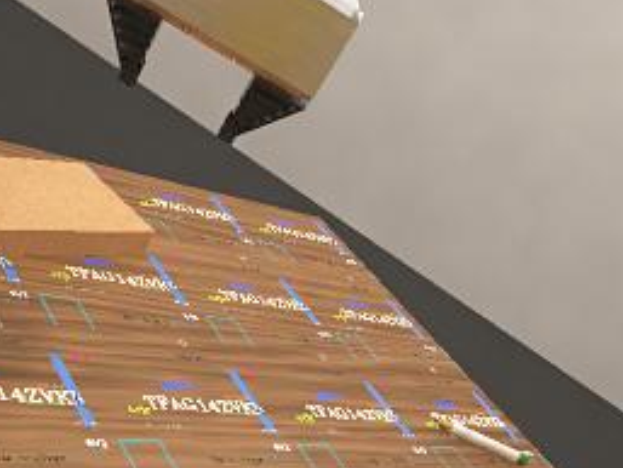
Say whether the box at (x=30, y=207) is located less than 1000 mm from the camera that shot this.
yes
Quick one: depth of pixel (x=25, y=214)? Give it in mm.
725 mm
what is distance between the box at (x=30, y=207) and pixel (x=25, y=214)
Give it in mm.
16 mm
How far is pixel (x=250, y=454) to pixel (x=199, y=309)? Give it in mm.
184 mm
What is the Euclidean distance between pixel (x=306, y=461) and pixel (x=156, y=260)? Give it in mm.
252 mm
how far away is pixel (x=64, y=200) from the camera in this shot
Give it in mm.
783 mm
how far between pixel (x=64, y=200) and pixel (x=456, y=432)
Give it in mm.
392 mm
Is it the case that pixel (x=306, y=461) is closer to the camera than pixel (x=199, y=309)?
yes
